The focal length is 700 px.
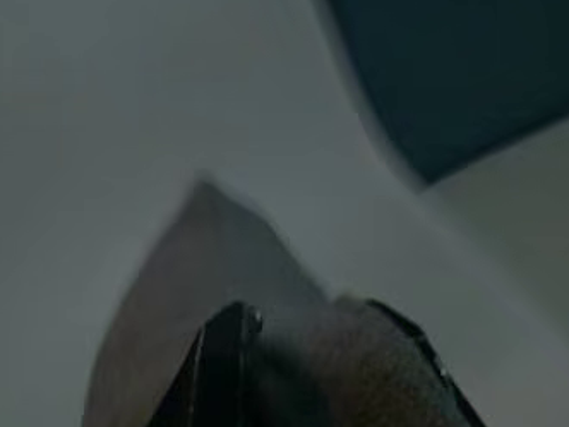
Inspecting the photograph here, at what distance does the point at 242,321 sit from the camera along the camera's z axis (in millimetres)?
100

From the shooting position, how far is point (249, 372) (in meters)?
0.089

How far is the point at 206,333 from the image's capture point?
99 millimetres

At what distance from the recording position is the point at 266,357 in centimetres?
9.6

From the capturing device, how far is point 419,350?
9.3 cm

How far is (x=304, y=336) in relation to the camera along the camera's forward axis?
0.101 metres
